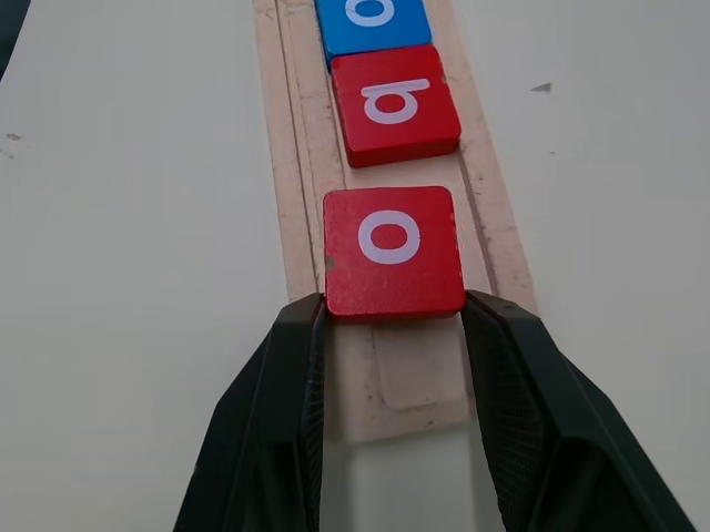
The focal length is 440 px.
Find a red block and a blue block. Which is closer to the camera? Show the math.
Red block: at (393, 261), depth ≈ 9.4 cm
Blue block: at (356, 27), depth ≈ 12.6 cm
Depths: 9.4 < 12.6
Closer: red block
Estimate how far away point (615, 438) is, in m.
0.060
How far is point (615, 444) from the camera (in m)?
0.059
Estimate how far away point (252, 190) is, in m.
0.130
